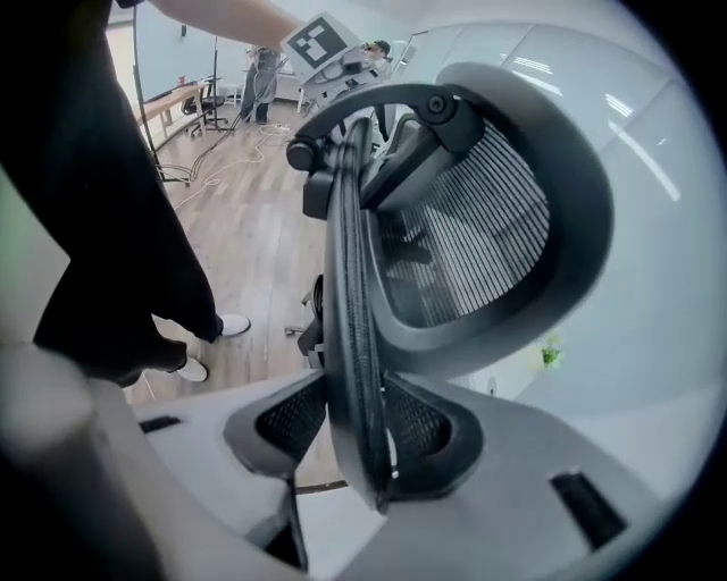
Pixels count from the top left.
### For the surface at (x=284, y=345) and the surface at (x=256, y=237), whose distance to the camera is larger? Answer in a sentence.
In terms of distance to the camera, between the surface at (x=284, y=345) and the surface at (x=256, y=237) the larger belongs to the surface at (x=256, y=237).

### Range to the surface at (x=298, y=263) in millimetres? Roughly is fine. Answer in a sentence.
The surface at (x=298, y=263) appears at a camera distance of 1177 mm.

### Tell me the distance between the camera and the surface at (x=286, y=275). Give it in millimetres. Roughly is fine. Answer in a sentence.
From the viewpoint of this photo, the surface at (x=286, y=275) is 1115 mm away.

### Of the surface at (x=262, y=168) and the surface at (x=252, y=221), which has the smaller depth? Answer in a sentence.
From the camera's viewpoint, the closer of the surface at (x=262, y=168) and the surface at (x=252, y=221) is the surface at (x=252, y=221).

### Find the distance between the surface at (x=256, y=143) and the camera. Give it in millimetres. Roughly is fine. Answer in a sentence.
Measured from the camera, the surface at (x=256, y=143) is 1513 mm away.

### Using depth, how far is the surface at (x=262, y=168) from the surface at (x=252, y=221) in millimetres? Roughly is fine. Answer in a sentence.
The straight-line distance between the surface at (x=262, y=168) and the surface at (x=252, y=221) is 770 mm.

